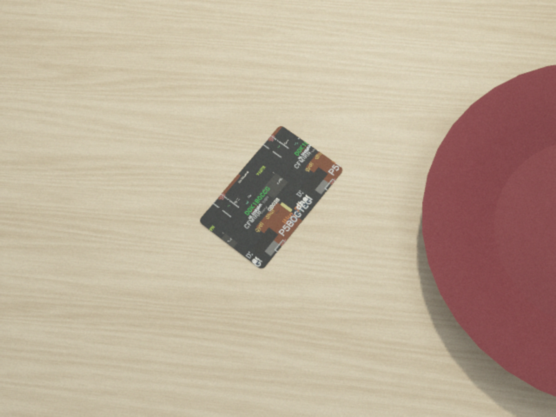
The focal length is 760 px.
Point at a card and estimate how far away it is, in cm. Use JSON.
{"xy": [271, 196], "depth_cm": 49.6}
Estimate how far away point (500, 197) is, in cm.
48.1
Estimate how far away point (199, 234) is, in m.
0.493
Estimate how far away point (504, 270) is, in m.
0.465
